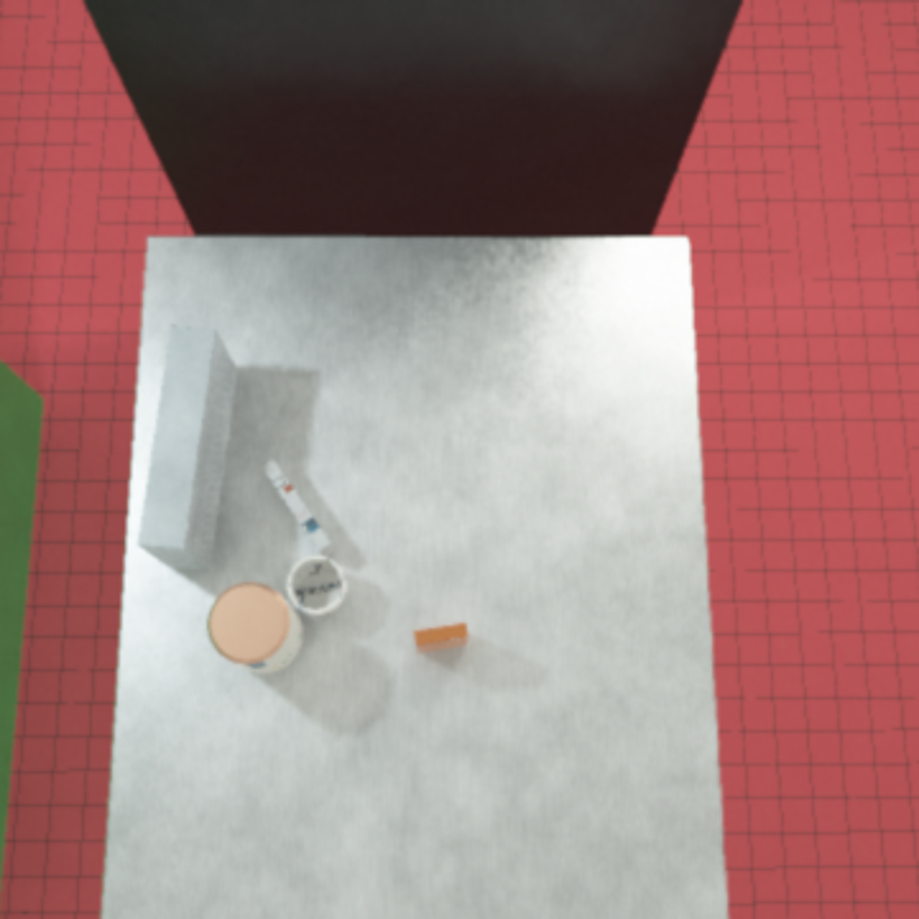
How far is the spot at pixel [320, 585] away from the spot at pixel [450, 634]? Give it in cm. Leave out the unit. 15.7
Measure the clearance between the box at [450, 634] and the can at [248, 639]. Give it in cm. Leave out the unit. 11.1
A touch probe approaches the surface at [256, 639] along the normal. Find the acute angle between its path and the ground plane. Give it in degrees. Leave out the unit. 89
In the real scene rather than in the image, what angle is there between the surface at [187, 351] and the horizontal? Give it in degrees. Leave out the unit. 0
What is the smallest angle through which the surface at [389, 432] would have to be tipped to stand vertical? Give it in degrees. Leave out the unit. 90
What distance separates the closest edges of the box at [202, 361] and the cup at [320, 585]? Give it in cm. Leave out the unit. 8.6
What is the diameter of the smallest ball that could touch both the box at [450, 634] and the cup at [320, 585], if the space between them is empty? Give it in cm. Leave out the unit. 7.9
